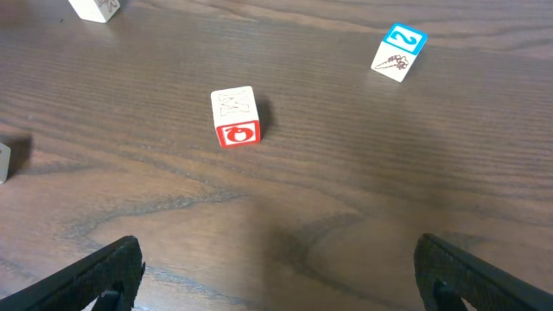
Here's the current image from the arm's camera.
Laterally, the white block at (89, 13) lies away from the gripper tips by 18 cm to the left.
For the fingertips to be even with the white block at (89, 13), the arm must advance 23 cm.
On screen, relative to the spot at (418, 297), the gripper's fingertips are higher.
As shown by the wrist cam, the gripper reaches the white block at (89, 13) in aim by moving up.
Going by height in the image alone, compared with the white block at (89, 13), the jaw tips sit lower.
